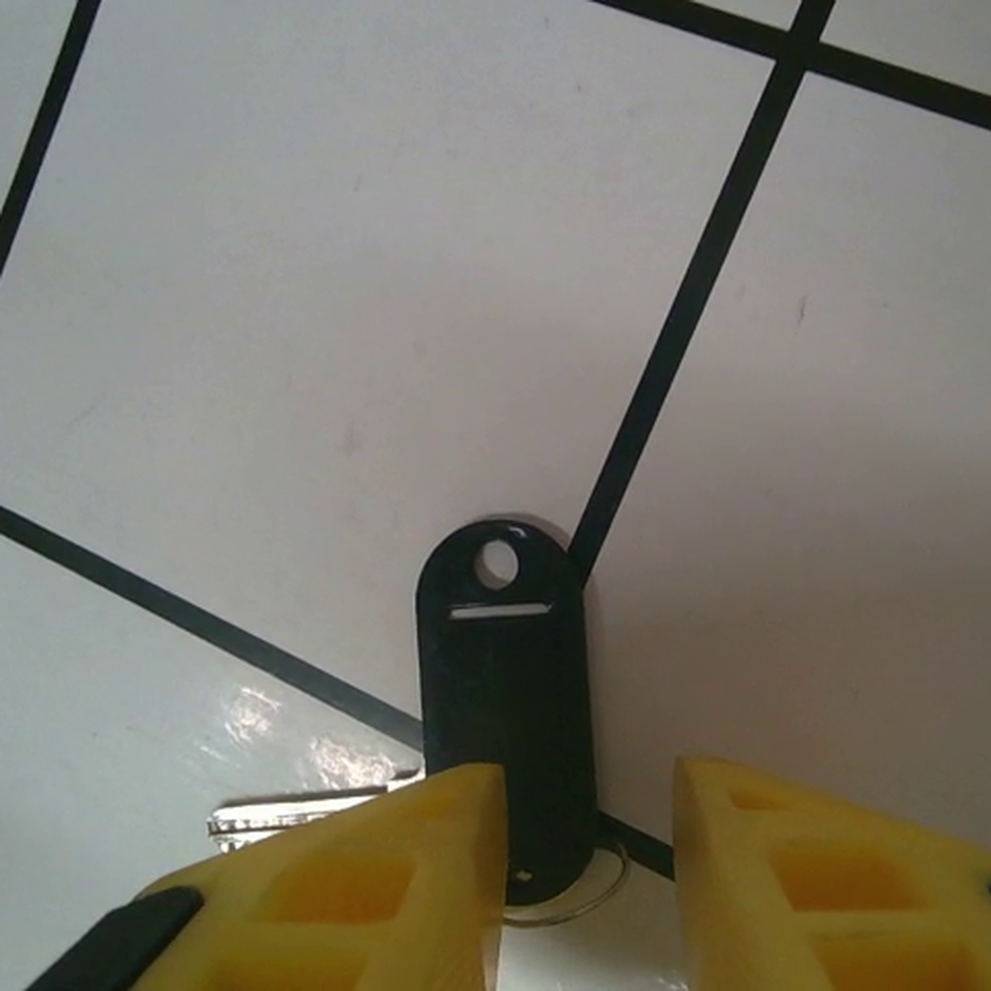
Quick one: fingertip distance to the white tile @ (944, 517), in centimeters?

About 5.4 cm

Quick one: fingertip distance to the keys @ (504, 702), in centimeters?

About 1.8 cm

